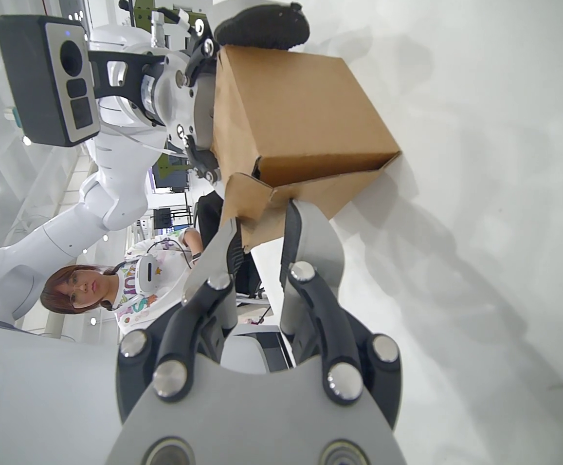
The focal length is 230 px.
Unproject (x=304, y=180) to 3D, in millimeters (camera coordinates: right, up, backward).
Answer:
(11, 27, -118)

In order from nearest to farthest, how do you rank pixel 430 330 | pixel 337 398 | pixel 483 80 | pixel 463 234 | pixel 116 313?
pixel 337 398
pixel 483 80
pixel 463 234
pixel 430 330
pixel 116 313

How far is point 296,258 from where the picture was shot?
0.092 meters

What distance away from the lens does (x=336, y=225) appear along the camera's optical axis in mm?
189

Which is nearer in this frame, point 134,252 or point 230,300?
point 230,300

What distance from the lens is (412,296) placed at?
135mm

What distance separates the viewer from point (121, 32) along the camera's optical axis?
0.194 m

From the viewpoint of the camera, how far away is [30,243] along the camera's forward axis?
1.292 ft

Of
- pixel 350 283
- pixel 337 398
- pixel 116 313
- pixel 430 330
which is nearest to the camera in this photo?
pixel 337 398

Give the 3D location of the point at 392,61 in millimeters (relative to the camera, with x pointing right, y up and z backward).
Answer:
(59, 91, -115)

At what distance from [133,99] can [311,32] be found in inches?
6.21

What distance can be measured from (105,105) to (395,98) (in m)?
0.284

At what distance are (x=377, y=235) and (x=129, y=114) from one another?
250 mm

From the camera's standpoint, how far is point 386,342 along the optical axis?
70mm

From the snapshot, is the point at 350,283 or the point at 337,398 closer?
the point at 337,398

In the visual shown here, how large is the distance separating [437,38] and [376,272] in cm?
12.9

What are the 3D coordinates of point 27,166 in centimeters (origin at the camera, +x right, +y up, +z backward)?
(-504.4, 128.4, -394.3)

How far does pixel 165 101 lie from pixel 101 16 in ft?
22.544

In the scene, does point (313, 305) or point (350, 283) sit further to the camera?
point (350, 283)

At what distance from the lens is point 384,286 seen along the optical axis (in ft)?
0.506

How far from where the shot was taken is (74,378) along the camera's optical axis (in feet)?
1.084

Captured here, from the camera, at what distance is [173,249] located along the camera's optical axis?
3.007 ft

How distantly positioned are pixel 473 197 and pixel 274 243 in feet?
0.858
